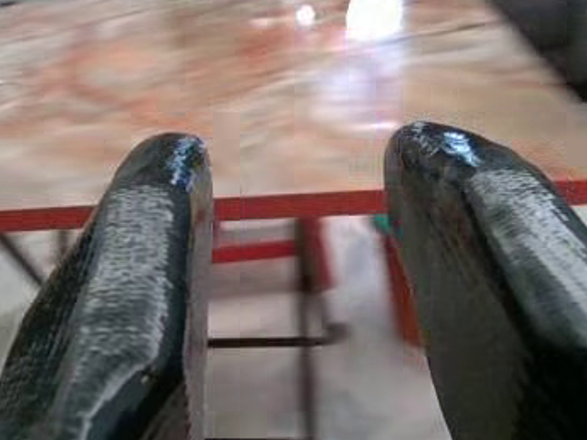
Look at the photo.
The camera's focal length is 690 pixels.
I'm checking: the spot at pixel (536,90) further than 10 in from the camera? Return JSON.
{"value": true}
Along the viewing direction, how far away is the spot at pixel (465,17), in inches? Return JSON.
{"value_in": 29.8}
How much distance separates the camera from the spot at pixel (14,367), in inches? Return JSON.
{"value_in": 2.4}
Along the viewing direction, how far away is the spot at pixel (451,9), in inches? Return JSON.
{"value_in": 31.3}
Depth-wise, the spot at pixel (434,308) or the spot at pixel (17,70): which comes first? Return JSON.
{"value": "spot at pixel (434,308)"}
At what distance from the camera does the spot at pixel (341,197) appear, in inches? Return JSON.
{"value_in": 16.5}
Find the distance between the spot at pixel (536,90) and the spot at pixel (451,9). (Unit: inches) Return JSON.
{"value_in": 11.6}
